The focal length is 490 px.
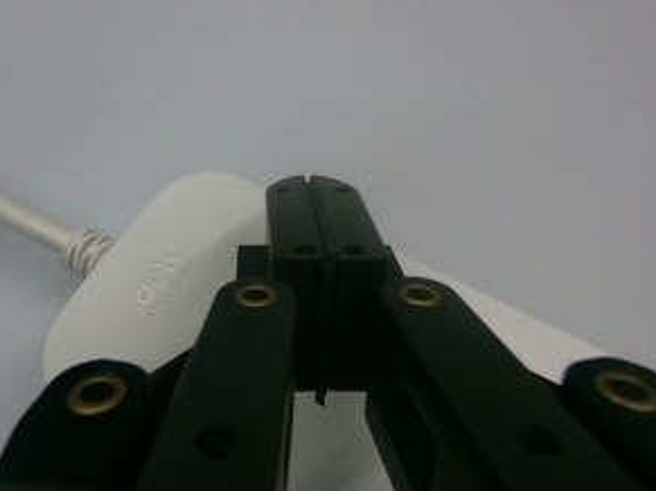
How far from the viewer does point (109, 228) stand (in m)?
0.150

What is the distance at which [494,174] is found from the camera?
17.0 centimetres

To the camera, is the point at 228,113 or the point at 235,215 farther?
the point at 228,113

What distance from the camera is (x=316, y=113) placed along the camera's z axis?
0.587 feet

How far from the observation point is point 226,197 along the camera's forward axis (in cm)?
12.2

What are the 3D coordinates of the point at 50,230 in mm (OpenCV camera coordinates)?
(-75, -4, 125)

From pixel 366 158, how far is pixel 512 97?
63mm

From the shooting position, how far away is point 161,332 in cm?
10.4

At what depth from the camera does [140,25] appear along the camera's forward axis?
0.199 meters

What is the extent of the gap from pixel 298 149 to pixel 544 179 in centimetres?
8.2

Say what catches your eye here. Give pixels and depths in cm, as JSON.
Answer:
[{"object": "strip", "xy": [158, 278], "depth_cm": 11.0}]

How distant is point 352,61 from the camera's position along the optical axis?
0.194 m

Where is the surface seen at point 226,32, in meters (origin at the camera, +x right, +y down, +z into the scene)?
(-0.042, -0.089, 0.199)

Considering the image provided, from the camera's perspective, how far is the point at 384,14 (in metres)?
0.210

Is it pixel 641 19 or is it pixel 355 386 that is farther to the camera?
pixel 641 19

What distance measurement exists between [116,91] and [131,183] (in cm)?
4.6

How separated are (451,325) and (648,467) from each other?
0.026 m

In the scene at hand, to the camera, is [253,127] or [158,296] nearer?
[158,296]
